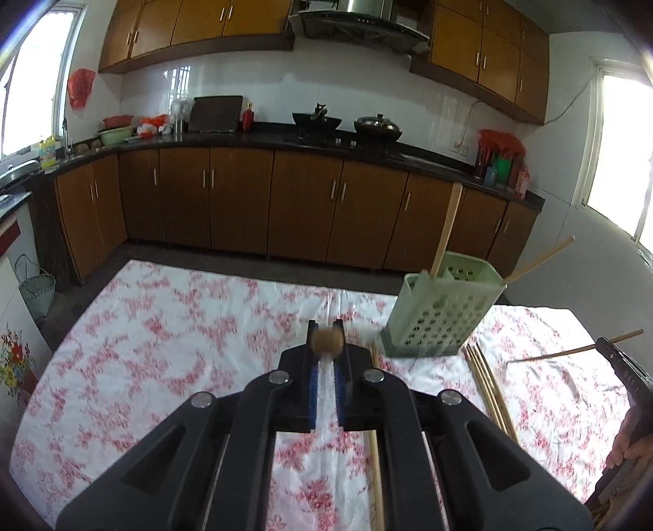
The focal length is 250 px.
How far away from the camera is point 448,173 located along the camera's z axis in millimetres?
1405

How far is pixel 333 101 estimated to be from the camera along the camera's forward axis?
5.096ft

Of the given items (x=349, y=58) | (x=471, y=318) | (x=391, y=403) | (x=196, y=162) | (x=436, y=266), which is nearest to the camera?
(x=391, y=403)

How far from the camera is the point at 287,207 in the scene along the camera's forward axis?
1411 mm

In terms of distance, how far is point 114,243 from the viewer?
4.332ft

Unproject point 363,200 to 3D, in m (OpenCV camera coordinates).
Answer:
(0.222, -0.378, 1.395)

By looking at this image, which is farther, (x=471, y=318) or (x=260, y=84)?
(x=260, y=84)

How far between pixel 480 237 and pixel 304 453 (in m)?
1.759

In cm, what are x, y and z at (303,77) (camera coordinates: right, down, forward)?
(-15.8, -137.9, 144.5)

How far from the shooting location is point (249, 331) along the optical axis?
328 mm

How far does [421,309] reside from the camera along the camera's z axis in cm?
27.7

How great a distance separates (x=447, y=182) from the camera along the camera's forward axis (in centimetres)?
132.3

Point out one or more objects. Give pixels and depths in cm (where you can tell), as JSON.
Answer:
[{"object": "chopstick", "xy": [325, 345]}, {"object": "flowered tablecloth", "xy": [163, 326], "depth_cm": 29.6}, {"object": "pale green perforated utensil holder", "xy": [439, 314], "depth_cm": 28.6}]

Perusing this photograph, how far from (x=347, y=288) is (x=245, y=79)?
1703mm

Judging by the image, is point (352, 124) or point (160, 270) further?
point (352, 124)

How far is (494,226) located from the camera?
145.5 cm

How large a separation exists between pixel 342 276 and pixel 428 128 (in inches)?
53.06

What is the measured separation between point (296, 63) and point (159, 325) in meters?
1.908
